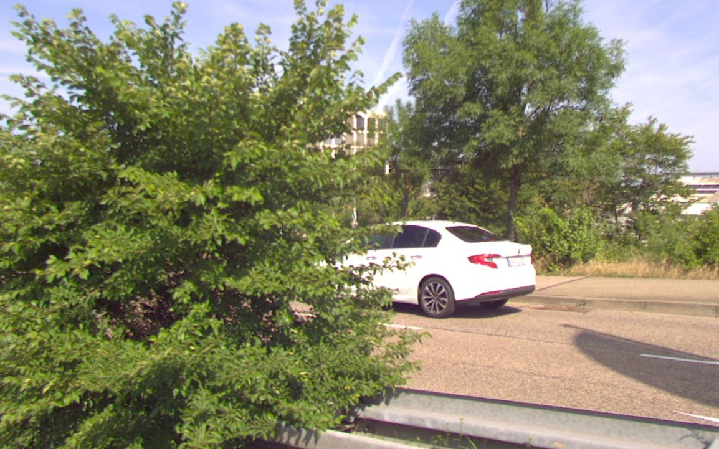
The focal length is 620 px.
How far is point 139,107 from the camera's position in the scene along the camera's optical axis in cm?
382

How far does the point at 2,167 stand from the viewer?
148 inches

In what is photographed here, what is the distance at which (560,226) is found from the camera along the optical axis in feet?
46.3

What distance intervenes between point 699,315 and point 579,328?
2321 mm

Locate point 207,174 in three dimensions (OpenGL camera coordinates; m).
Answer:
(-0.92, 0.29, -3.80)

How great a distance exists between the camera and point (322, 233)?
12.6 feet

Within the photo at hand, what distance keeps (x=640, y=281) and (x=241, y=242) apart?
10.6 meters

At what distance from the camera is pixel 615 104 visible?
13.7 meters

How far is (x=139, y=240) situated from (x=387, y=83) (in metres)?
1.75

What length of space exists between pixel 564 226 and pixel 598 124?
108 inches

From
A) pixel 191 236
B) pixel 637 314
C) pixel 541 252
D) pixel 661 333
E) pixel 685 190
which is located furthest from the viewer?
pixel 685 190

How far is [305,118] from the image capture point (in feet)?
12.4

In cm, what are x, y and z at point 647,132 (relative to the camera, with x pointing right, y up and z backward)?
(1209, 377, -2579)

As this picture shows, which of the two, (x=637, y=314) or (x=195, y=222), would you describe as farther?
(x=637, y=314)

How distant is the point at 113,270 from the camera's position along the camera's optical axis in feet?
13.2

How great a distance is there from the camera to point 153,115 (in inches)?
148

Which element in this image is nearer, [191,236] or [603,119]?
[191,236]

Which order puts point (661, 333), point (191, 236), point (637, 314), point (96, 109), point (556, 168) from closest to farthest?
point (191, 236) < point (96, 109) < point (661, 333) < point (637, 314) < point (556, 168)

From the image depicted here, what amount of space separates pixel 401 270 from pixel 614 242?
12.4 metres

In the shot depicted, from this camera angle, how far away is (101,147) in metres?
3.33

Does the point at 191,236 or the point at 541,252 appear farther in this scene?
the point at 541,252

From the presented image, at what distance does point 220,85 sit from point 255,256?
1.04 meters

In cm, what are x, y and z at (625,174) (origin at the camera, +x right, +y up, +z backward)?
(632, 117, -1465)
